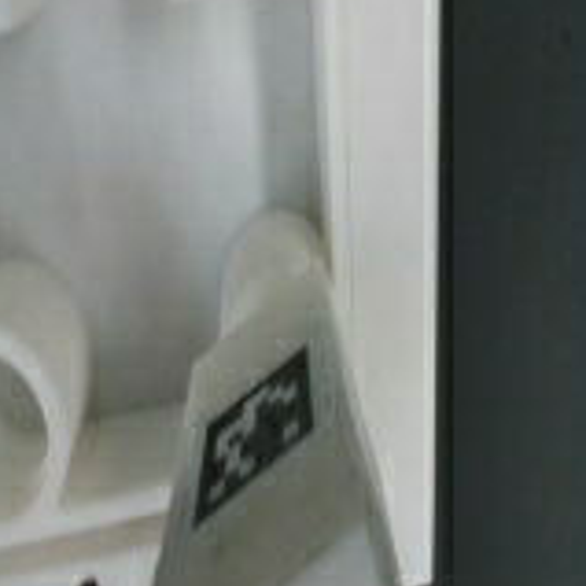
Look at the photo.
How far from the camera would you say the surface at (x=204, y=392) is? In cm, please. Maybe 10.3 cm.
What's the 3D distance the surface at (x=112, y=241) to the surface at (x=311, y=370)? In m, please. Looks like 0.080 m.
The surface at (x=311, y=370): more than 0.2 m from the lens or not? Nope
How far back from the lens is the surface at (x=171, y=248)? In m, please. 0.156 m, roughly.
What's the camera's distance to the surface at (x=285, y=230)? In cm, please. Close to 14.8 cm.
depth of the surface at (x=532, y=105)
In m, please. It's about 0.160 m away.
